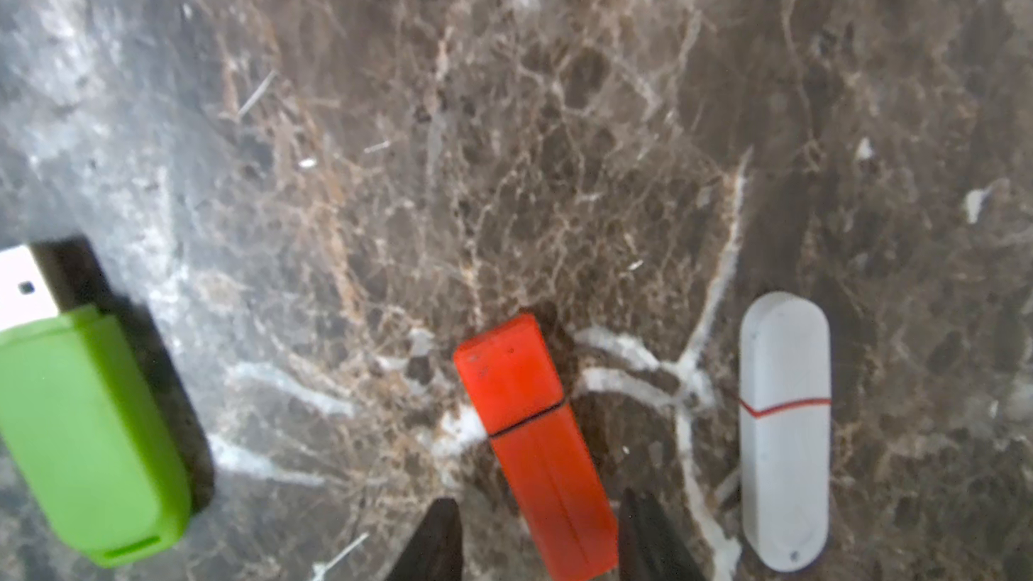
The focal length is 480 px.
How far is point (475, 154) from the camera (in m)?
0.090
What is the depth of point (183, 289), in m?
0.087
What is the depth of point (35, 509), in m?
0.090
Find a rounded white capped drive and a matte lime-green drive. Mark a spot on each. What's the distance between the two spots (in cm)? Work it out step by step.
Rounded white capped drive: at (785, 430), depth ≈ 10.1 cm
Matte lime-green drive: at (76, 438), depth ≈ 8.1 cm
Difference in the image plane ≈ 13.1 cm
Depth difference = 10.1 − 8.1 = 2.0 cm
Total distance = √(difference in the image plane² + depth difference²) = √(13.1² + 2.0²) = 13.3 cm
